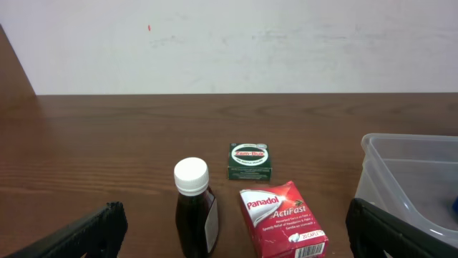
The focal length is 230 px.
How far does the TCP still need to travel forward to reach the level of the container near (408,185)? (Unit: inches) It's 6.2 in.
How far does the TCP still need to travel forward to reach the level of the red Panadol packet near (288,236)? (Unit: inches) It's 3.5 in.
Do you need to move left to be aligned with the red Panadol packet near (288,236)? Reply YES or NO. NO
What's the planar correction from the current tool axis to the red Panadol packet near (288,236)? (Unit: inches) You'd move 2.3 in to the right and 4.8 in down.
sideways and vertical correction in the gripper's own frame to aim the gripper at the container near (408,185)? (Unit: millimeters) In the gripper frame, pointing the fingers straight at the container near (408,185) calls for a shift of 221 mm to the right and 116 mm down.
